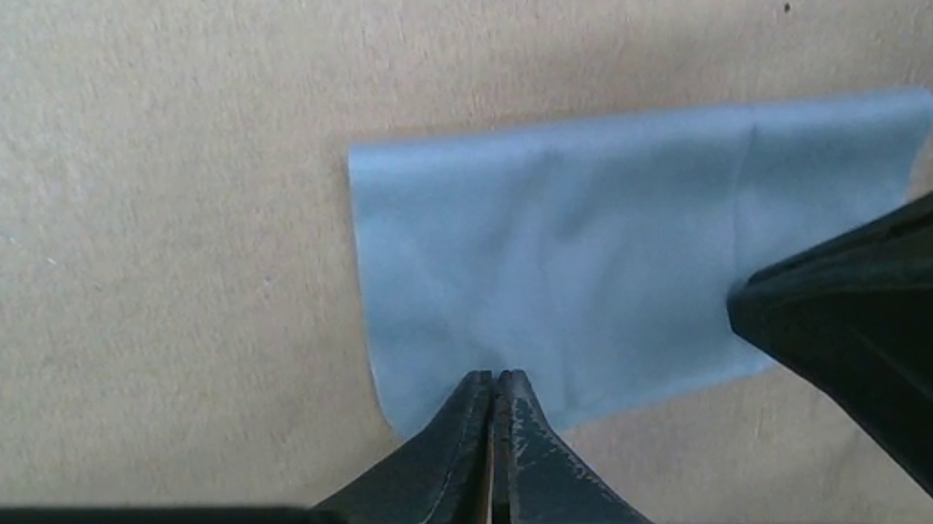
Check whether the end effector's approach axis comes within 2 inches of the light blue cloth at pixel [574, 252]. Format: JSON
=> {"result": true}
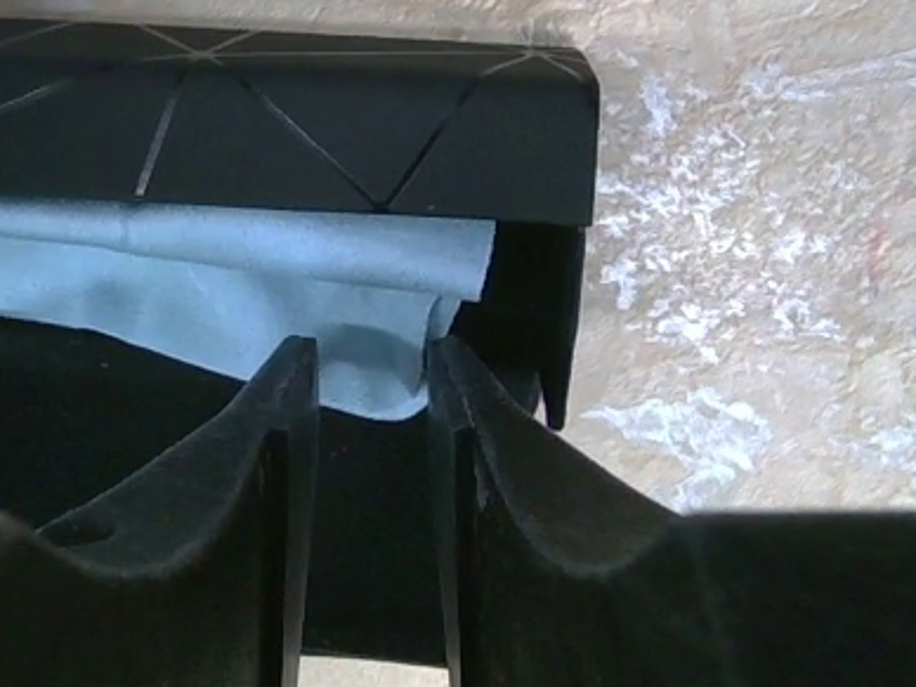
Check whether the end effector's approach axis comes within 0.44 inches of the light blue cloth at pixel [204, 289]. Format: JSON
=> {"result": false}
